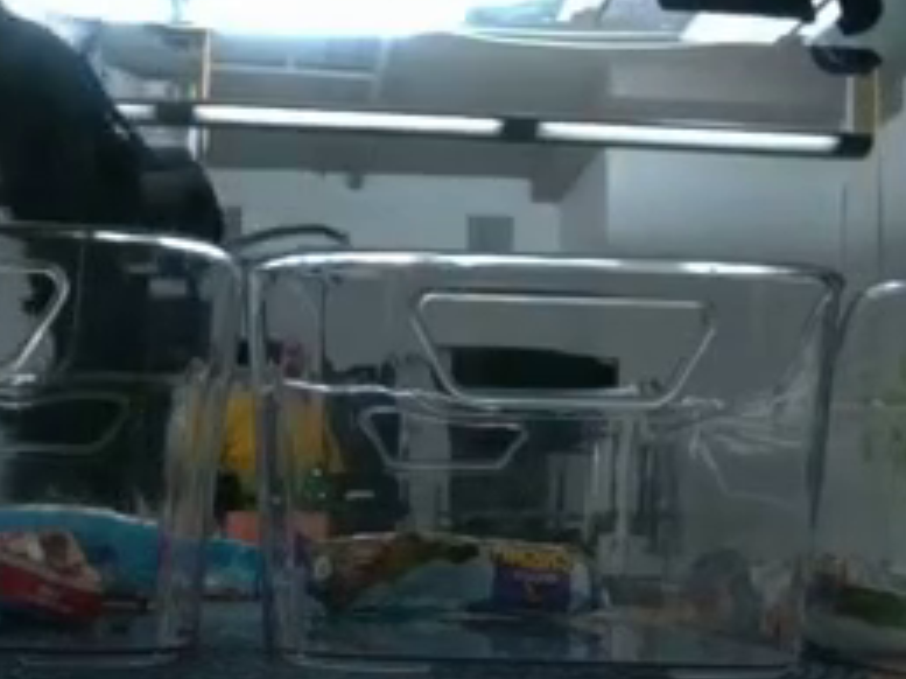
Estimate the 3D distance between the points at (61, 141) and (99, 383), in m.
0.15
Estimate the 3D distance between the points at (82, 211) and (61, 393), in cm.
12.7
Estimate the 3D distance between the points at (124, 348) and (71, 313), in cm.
3.8
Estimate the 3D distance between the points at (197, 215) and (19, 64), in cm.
14.3
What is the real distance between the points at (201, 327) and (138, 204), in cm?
10.7
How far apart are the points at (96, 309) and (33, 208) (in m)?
0.07
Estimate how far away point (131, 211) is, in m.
0.69
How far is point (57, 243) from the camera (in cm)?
65.1
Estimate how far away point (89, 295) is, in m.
0.65
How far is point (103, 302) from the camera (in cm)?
64.8
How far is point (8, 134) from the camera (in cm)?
65.4
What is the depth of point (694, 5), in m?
0.60
